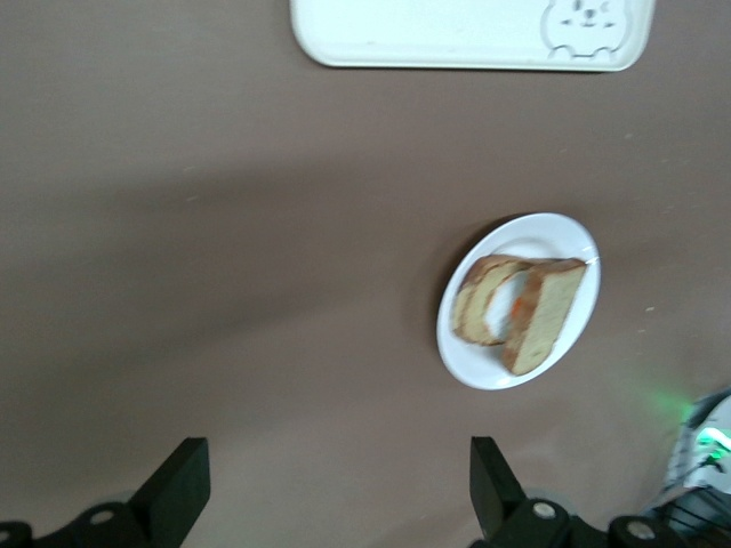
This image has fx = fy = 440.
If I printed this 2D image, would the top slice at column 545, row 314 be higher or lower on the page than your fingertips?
The top slice at column 545, row 314 is higher in the 2D image.

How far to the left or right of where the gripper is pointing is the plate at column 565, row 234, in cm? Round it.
24cm to the right to line up with the plate at column 565, row 234.

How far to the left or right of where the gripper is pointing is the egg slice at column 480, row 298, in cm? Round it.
13cm to the right to line up with the egg slice at column 480, row 298.

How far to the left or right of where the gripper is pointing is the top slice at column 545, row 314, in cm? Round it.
20cm to the right to line up with the top slice at column 545, row 314.

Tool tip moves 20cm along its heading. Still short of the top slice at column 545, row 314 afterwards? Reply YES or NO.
YES

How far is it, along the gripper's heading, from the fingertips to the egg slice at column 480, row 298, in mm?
Close to 320mm.

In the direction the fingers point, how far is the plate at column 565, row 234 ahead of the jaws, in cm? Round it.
Roughly 35cm.

